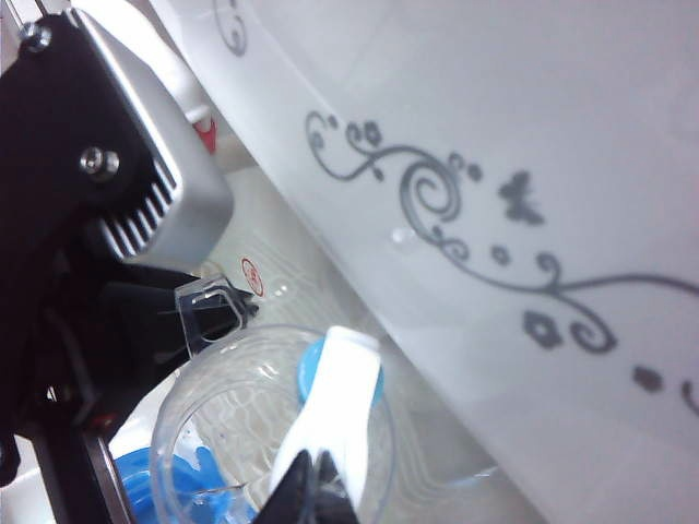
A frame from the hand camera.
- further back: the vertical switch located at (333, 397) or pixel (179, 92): pixel (179, 92)
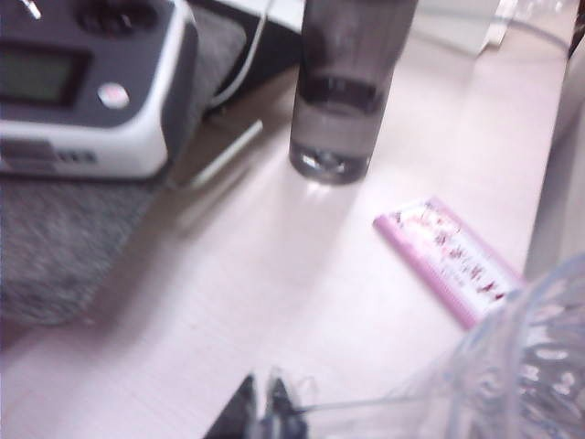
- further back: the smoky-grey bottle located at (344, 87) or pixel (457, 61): pixel (457, 61)
